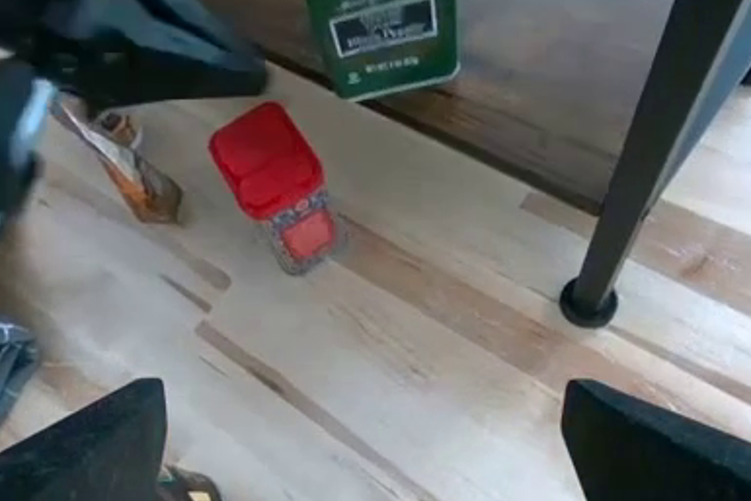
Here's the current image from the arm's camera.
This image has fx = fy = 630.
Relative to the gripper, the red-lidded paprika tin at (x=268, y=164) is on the left.
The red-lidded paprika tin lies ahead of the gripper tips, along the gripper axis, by 242 mm.
